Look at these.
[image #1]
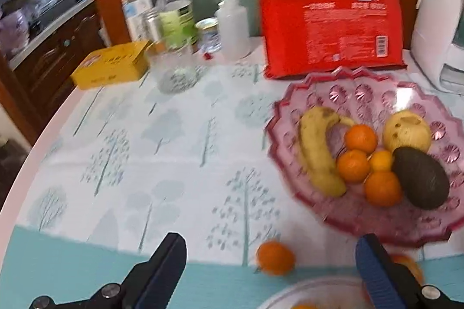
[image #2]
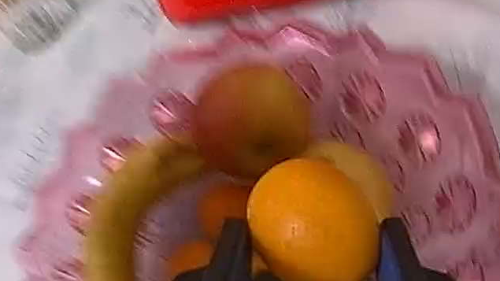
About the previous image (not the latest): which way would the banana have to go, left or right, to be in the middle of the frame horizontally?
Left
